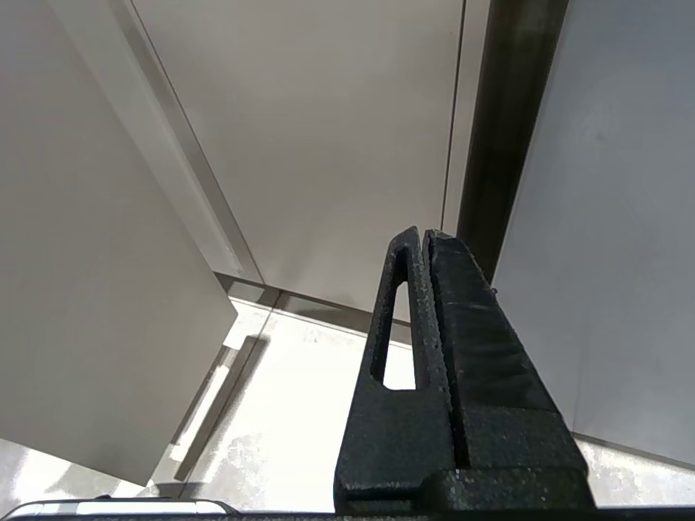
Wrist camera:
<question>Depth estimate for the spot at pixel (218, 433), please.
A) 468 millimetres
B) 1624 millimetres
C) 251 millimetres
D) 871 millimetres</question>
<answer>D</answer>
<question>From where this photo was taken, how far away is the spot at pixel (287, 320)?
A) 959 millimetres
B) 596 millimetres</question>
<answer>A</answer>
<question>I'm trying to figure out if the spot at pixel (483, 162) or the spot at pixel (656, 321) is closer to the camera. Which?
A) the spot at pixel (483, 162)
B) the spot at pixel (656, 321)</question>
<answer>A</answer>
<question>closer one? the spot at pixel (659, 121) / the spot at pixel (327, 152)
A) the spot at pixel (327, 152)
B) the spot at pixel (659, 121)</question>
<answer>B</answer>
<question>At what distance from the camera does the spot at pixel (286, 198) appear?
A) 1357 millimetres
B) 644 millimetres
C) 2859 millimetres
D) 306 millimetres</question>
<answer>B</answer>
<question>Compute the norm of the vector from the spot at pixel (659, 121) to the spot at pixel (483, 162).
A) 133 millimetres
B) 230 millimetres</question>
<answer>A</answer>
